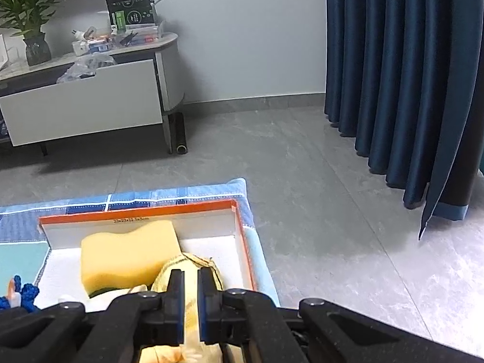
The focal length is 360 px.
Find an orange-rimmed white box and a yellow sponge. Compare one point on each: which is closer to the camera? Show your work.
Orange-rimmed white box: pixel (209, 228), depth ≈ 38.5 cm
Yellow sponge: pixel (113, 260), depth ≈ 33.7 cm
Compare the depths: 33.7 < 38.5
Closer to the camera: yellow sponge
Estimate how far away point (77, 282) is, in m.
0.355
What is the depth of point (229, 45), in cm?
152.1
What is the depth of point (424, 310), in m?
0.657
